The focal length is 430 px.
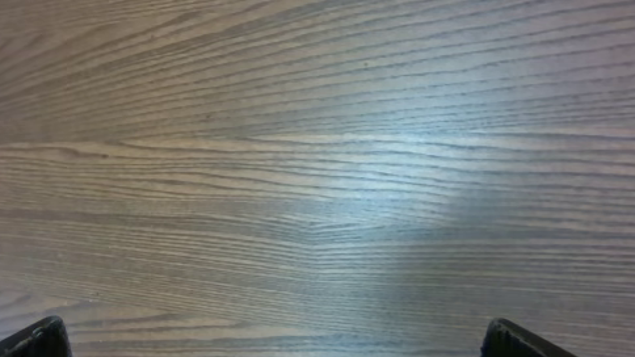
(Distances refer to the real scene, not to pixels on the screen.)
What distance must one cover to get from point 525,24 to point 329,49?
145 mm

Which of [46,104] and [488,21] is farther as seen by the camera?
[46,104]

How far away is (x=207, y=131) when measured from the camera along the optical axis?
15.10 inches

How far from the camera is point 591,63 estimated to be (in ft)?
1.042

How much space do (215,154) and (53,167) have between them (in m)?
0.193

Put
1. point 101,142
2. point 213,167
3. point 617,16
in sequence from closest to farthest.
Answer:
point 617,16 → point 213,167 → point 101,142

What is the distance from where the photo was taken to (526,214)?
12.69 inches

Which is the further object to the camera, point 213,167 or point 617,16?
point 213,167

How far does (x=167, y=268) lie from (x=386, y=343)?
0.677ft

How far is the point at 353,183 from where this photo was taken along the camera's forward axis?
1.153ft

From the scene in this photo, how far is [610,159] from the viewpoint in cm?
31.2

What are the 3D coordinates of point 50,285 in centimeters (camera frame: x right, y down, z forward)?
(-28.3, 11.3, 42.0)

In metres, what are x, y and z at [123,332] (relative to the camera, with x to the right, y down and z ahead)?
(-0.190, 0.152, 0.397)

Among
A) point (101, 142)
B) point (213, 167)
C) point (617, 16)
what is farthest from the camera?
point (101, 142)

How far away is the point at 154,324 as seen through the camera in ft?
1.278

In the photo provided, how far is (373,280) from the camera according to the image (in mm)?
345

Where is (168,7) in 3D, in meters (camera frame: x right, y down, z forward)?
(-0.144, -0.165, 0.398)

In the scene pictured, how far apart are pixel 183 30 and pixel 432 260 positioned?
0.301 m

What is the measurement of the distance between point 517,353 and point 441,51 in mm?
292

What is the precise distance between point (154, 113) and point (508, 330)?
0.377 m

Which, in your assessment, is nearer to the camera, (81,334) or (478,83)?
(478,83)

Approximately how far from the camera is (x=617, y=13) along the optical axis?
1.035 feet

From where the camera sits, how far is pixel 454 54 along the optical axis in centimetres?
33.8
